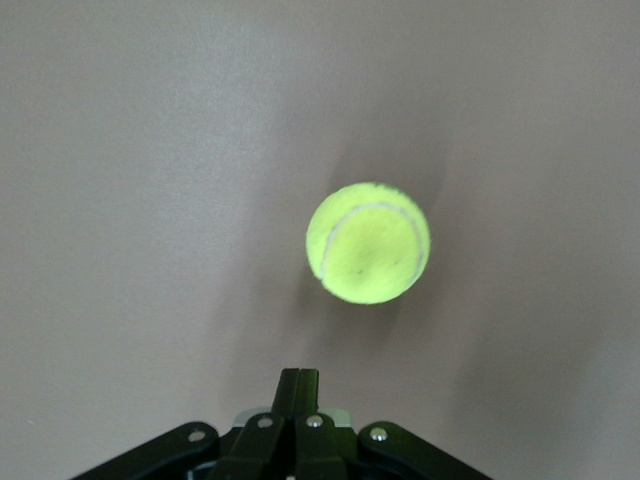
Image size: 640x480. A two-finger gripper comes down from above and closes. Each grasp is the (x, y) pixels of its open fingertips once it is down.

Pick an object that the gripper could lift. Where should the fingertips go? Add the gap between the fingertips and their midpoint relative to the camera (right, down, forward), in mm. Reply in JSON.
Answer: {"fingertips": [[323, 302], [399, 174]], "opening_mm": 81, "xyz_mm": [21, -3, 211]}

